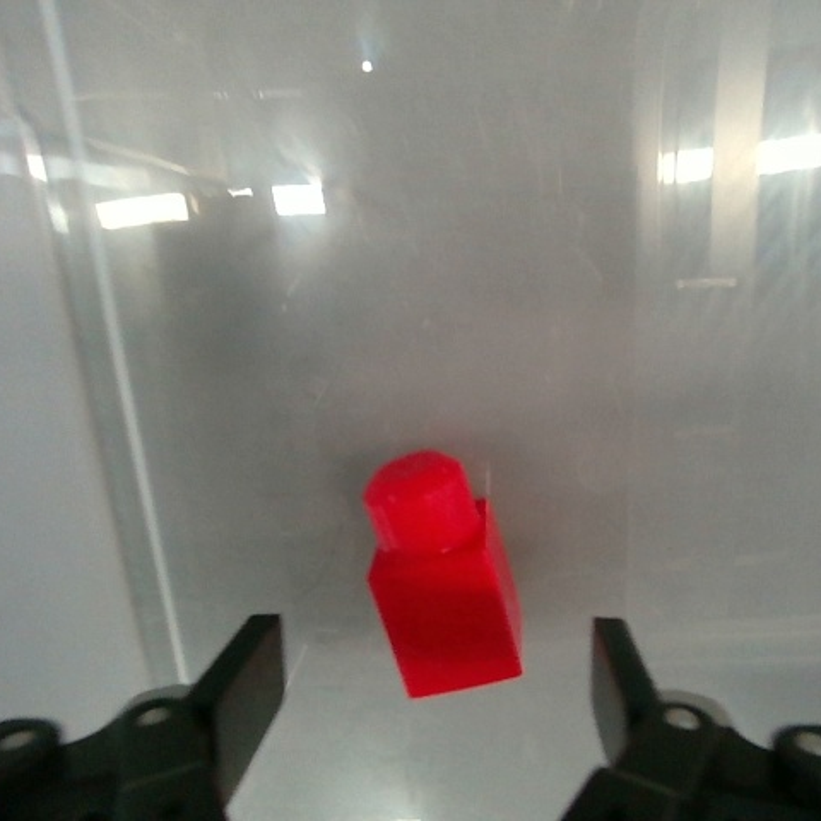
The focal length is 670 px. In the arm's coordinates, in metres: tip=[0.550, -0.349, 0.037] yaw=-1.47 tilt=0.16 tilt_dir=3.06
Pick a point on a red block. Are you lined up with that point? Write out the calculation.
Red block: pixel (438, 590)
Spot straight below the gripper: (435, 668)
Gap right in the picture ≈ 0.002 m
Gap up in the picture ≈ 0.023 m
Picture right, in the arm's axes = (cos(yaw), sin(yaw)) = (cos(-1.47), sin(-1.47)) = (0.101, -0.995)
Picture up, in the arm's axes = (-sin(yaw), cos(yaw)) = (0.995, 0.101)
Move = gap right × picture right + gap up × picture up = 0.002 × (0.101, -0.995) + 0.023 × (0.995, 0.101) = (0.023, 0.000) m
New position = tip + move = (0.550, -0.349) + (0.023, 0.000) = (0.573, -0.349) m
Length of the move = √(0.023² + 0.000²) = 0.023 m
Lined up (within 0.02 m)? 0.023 ≥ 0.02, so no
